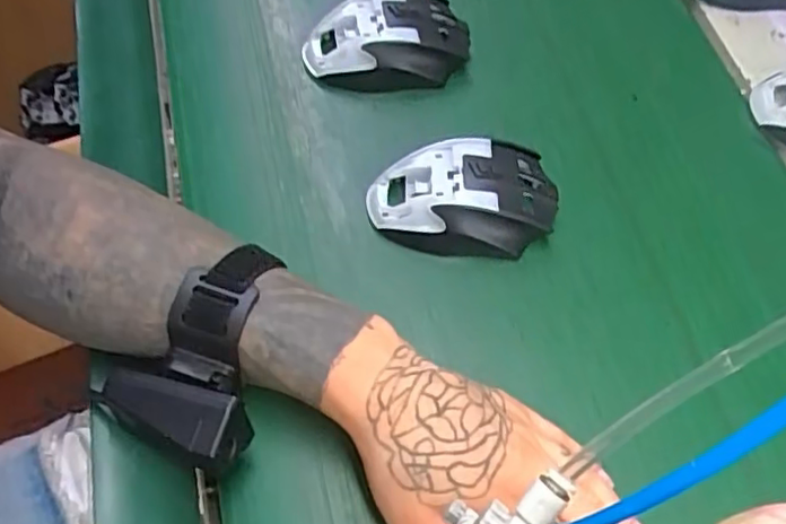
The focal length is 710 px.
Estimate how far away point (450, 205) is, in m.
0.425
